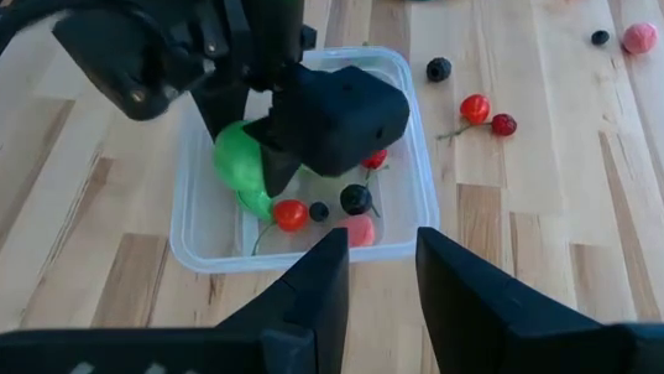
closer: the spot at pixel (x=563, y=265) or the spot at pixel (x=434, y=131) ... spot at pixel (x=563, y=265)
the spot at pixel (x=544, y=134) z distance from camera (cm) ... 36.5
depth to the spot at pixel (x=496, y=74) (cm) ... 39.7
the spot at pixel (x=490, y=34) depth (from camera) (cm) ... 42.3
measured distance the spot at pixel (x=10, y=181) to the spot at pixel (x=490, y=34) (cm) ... 48.2
